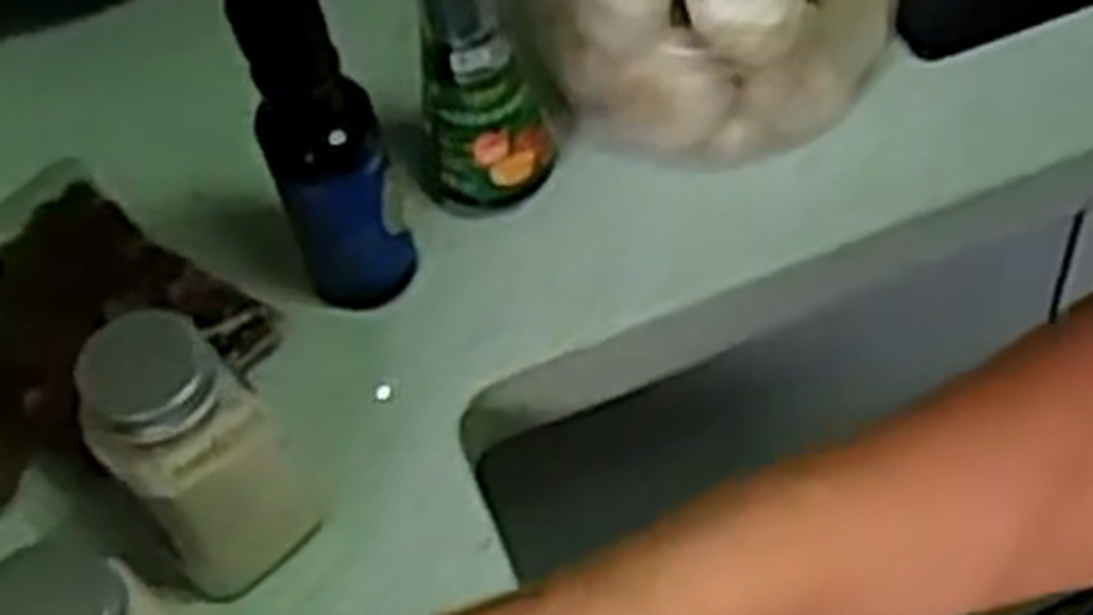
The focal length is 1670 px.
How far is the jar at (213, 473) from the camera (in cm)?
57.6
